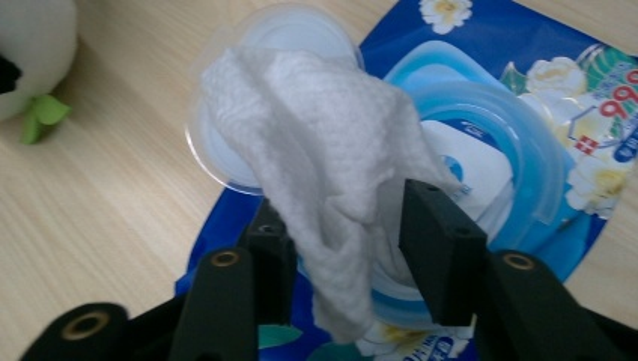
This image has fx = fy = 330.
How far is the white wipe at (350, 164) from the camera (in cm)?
9.3
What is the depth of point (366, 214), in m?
0.09
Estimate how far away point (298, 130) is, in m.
0.09
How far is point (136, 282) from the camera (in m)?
0.18
